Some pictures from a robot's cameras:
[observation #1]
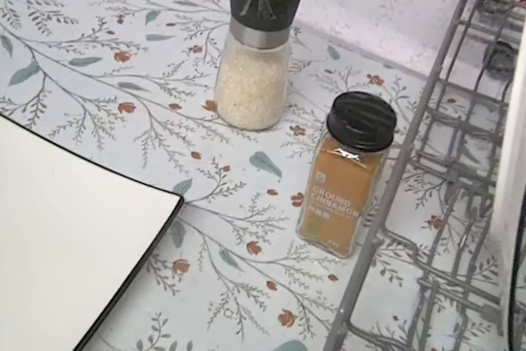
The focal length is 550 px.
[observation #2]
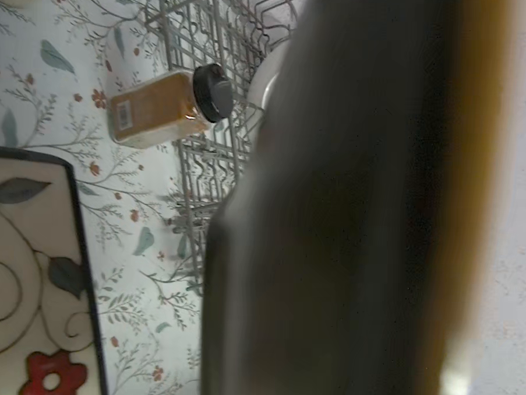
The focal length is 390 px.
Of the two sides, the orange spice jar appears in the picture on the left.
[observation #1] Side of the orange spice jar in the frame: right.
